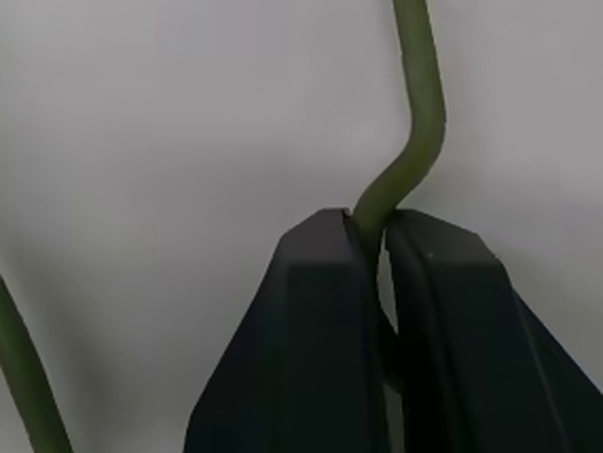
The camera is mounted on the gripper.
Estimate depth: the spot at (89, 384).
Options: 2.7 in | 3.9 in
3.9 in
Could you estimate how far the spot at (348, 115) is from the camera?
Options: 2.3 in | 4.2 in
4.2 in
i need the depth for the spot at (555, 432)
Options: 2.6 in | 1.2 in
2.6 in
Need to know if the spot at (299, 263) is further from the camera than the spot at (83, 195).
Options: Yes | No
No
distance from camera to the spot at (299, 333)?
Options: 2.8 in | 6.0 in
2.8 in
